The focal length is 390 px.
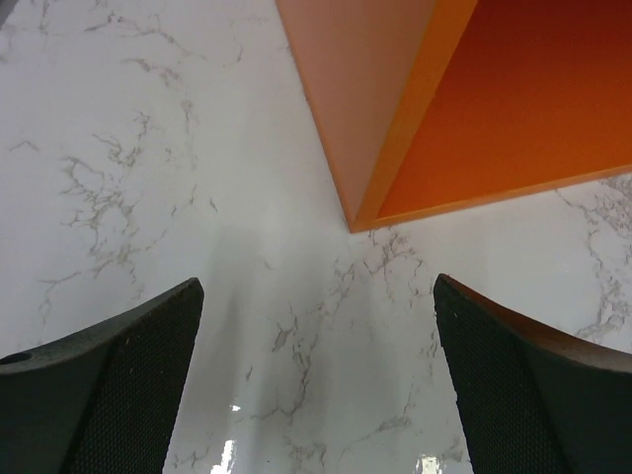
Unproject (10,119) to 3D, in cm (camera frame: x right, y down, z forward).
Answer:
(-18.7, -7.1, 22.9)

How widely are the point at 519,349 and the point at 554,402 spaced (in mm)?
14

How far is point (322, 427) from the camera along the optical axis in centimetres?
17.7

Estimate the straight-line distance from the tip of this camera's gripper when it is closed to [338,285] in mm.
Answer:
57

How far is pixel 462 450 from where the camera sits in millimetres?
177

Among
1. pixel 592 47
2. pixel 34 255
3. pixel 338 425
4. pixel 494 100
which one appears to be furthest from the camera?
pixel 592 47

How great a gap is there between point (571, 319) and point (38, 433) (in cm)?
23.2

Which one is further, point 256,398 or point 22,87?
point 22,87

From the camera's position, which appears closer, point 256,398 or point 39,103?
point 256,398

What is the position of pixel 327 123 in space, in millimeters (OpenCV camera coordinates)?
(3, -63, 214)

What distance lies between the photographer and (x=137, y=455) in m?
0.098

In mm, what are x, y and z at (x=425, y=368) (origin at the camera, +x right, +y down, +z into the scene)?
(51, 65, 191)

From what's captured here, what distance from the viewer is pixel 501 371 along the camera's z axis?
0.316ft

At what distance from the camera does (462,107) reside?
246 mm

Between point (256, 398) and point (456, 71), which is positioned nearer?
point (256, 398)

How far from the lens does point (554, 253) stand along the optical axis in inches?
8.75

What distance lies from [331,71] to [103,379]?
158 mm

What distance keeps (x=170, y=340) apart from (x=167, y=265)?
91 millimetres

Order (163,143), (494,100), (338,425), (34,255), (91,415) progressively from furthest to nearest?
1. (494,100)
2. (163,143)
3. (34,255)
4. (338,425)
5. (91,415)

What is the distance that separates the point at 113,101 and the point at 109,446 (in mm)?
218

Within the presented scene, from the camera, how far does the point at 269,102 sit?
0.247 m

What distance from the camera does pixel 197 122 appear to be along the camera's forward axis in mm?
237

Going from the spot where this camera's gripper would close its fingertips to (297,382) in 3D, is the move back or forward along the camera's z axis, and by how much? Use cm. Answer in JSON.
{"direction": "forward", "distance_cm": 3.5}

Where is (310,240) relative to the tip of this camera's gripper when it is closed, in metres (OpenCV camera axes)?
(-0.004, -0.017, 0.064)

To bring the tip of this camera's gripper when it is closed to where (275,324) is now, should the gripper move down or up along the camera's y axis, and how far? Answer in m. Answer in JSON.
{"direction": "down", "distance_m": 0.024}

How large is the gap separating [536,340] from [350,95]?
12.0 cm

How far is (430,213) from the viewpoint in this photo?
0.724 feet
